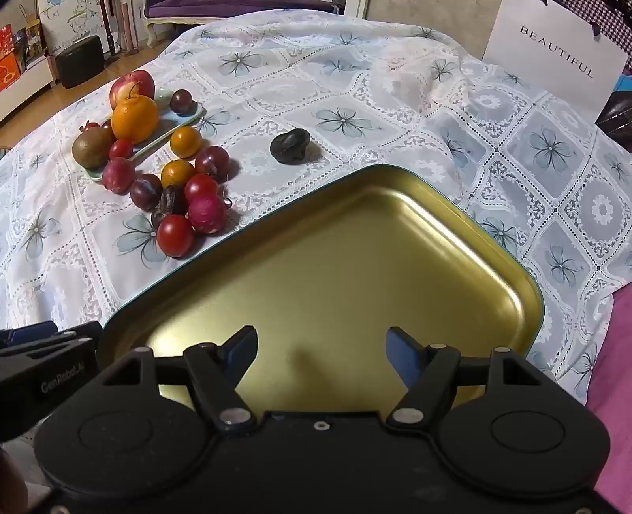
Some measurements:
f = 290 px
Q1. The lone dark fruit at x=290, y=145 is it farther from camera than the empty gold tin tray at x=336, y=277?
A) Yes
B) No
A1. A

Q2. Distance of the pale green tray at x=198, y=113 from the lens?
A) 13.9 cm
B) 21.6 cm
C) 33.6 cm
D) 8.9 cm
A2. C

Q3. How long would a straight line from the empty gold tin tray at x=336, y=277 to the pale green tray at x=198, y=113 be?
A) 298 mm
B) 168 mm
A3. A

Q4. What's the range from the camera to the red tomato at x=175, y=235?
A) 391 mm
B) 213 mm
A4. B

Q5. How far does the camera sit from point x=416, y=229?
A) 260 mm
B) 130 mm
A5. A

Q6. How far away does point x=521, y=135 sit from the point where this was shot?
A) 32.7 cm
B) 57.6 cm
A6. A

